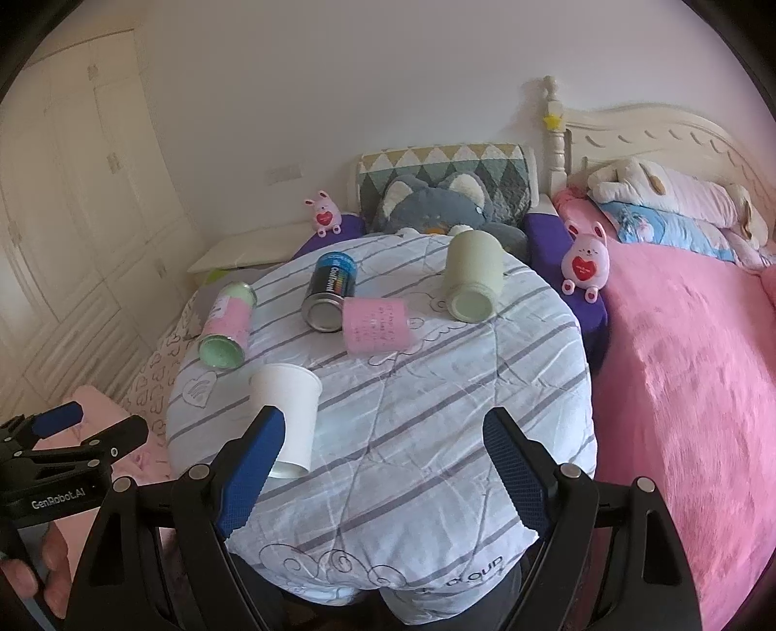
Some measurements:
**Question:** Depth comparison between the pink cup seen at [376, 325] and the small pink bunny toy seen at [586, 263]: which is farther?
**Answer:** small pink bunny toy

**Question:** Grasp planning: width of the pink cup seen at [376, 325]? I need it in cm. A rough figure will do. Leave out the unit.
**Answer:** 7

